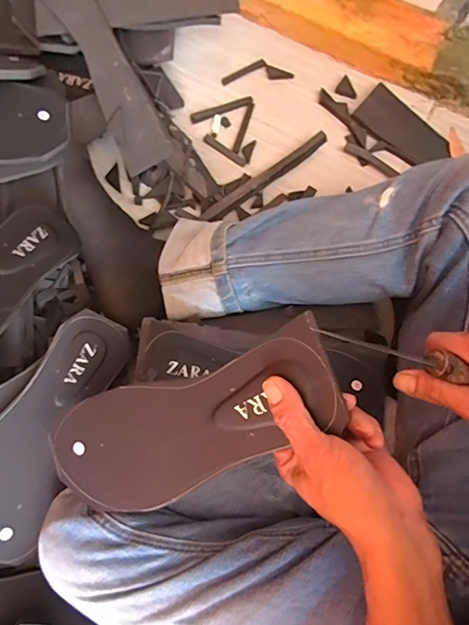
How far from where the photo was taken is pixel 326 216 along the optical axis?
0.463 m

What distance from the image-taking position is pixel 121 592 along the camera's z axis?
1.124 feet

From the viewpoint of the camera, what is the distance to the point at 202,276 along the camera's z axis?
0.471m

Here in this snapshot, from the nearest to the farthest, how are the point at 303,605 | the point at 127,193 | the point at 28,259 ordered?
the point at 303,605, the point at 28,259, the point at 127,193

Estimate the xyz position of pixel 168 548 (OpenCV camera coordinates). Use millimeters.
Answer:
(-56, 199, 358)

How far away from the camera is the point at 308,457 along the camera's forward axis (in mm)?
278

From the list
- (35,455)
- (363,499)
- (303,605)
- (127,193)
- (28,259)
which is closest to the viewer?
(363,499)

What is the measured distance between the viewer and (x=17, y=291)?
45.4 centimetres

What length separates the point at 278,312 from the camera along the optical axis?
1.650 ft

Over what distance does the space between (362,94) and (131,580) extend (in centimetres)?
62.9

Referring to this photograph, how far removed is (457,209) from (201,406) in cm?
28.1

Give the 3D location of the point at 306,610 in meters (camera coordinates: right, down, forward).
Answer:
(0.059, 0.248, 0.356)

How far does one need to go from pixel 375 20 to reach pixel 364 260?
365mm

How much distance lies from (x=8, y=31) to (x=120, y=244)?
33.2cm

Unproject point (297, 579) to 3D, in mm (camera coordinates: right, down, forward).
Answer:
(53, 227, 363)

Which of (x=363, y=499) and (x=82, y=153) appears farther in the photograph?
(x=82, y=153)

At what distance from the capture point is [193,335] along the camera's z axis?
1.532 feet

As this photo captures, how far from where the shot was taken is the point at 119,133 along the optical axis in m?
0.530

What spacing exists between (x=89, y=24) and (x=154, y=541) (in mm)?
584

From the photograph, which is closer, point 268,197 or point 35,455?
point 35,455

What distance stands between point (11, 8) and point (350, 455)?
25.33 inches

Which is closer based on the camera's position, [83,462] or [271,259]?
[83,462]

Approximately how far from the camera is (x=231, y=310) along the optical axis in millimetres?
491
